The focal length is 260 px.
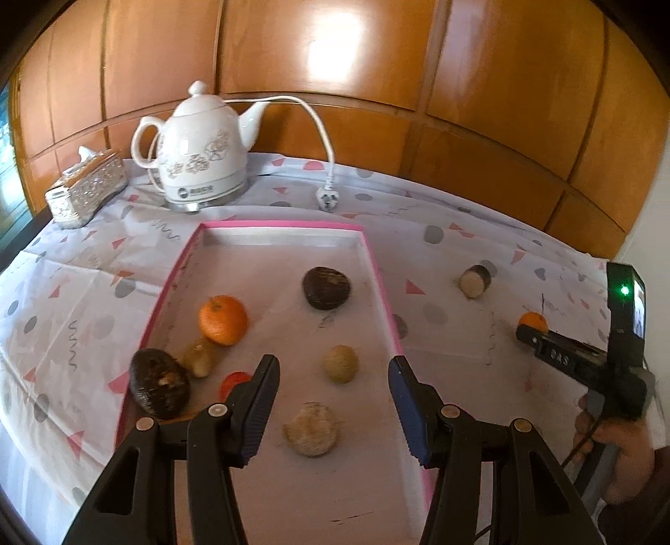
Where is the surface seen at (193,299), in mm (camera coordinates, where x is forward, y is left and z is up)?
(214, 130, -7)

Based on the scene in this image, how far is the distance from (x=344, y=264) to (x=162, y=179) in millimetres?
310

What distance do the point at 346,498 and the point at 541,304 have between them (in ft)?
1.225

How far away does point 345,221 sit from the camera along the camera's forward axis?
1.011 ft

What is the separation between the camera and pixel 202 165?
290 mm

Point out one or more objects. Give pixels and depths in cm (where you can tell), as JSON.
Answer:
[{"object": "tissue box", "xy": [86, 189]}, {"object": "pink-rimmed tray", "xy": [349, 266], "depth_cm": 27.1}, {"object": "white kettle", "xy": [201, 155], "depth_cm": 28.1}]

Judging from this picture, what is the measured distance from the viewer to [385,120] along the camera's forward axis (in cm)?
37.5

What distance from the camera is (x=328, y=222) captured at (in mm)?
276

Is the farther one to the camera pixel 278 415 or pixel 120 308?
pixel 120 308

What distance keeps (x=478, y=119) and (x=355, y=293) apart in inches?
15.98

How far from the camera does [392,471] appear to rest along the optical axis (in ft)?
0.447

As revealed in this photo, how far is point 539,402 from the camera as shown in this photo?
184mm

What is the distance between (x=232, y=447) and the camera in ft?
0.200

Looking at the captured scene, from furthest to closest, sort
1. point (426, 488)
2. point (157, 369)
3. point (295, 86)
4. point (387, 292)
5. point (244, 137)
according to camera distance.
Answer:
1. point (295, 86)
2. point (244, 137)
3. point (387, 292)
4. point (157, 369)
5. point (426, 488)

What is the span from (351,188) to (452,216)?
184mm

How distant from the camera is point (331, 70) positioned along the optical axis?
12.44 inches

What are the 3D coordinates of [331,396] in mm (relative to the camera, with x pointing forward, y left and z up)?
(172, 1, -74)

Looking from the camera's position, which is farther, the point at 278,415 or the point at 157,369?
the point at 278,415
